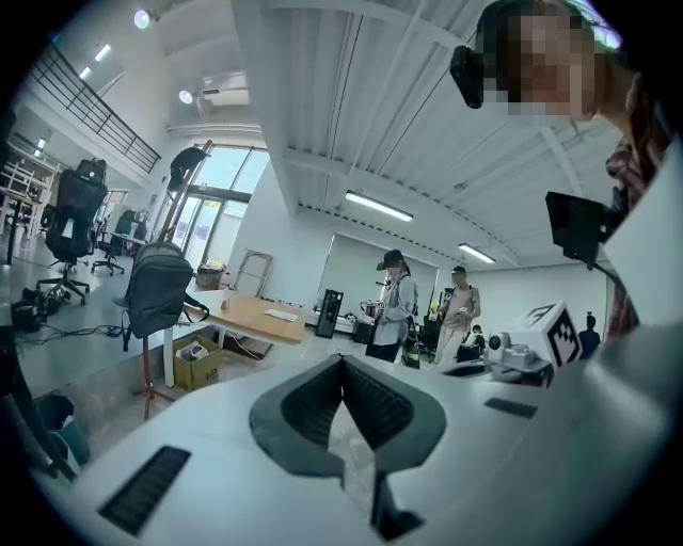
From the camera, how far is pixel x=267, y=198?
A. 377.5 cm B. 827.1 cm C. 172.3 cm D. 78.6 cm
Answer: A
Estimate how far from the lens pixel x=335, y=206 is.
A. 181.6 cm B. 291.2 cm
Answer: B
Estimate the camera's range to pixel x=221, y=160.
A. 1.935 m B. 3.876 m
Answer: B
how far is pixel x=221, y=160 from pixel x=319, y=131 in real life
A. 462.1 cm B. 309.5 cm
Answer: A
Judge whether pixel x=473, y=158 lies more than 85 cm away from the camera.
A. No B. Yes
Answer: B
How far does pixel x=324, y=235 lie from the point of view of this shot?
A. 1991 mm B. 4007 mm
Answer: B
